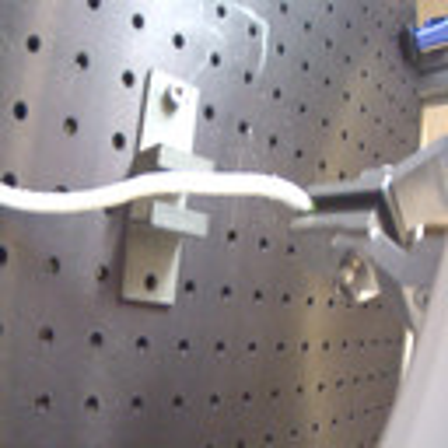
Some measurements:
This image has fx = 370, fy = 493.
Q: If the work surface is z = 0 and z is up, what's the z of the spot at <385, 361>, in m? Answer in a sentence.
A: It's 0.000 meters up.
